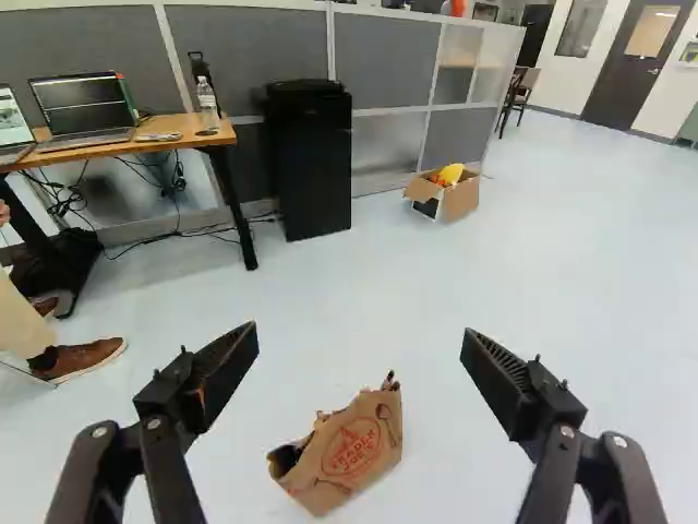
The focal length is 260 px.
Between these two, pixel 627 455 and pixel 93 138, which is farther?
pixel 93 138

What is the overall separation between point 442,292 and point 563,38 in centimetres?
656.4

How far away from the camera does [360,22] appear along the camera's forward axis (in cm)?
139.3

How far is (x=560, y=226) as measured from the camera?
72.70 inches

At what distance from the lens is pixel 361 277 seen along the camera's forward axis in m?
1.40

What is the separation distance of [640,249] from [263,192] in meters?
2.48

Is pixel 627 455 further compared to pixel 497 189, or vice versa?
pixel 497 189

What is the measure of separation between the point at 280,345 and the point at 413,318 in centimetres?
59.6

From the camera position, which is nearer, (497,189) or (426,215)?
(426,215)

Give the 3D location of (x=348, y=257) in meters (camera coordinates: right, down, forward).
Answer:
(-0.059, -0.082, 1.537)

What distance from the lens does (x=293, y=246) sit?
63.41 inches

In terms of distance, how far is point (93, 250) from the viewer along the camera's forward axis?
1.37 metres

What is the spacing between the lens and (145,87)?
1.15 metres

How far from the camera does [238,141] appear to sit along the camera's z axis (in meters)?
1.47

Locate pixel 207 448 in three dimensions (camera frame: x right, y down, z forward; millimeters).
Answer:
(-465, 547, 797)

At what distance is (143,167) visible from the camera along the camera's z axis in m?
1.40

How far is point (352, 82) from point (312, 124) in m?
0.54

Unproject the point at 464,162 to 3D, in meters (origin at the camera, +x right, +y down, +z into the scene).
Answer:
(0.990, -1.019, 2.444)

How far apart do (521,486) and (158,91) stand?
6.738ft

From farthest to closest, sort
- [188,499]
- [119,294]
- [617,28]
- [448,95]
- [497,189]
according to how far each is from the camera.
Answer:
[617,28] > [497,189] > [448,95] > [119,294] > [188,499]

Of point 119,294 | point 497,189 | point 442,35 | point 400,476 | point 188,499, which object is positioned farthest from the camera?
point 497,189

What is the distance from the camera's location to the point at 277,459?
0.52 m

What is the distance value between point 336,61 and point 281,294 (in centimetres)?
132.0
